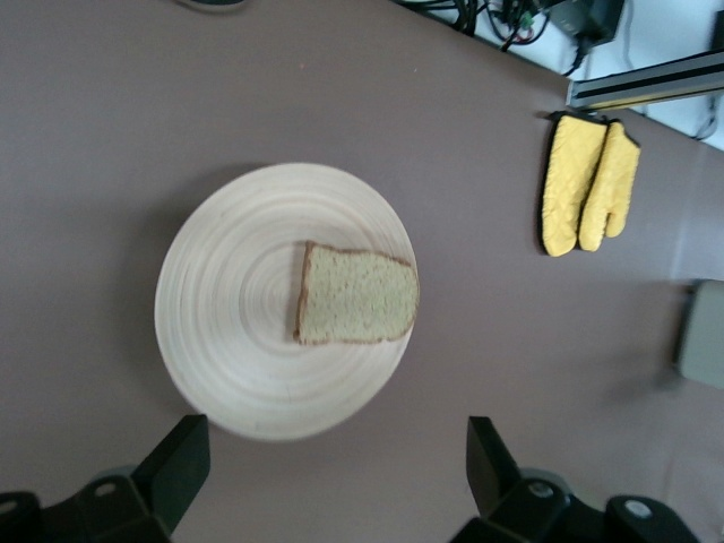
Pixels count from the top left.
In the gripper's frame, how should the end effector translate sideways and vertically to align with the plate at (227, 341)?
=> 0.134 meters to the left / 0.031 meters down.
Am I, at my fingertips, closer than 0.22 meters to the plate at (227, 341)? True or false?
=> False.
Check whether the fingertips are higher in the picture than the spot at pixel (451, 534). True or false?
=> True.
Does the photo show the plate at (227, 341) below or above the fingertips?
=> Above.
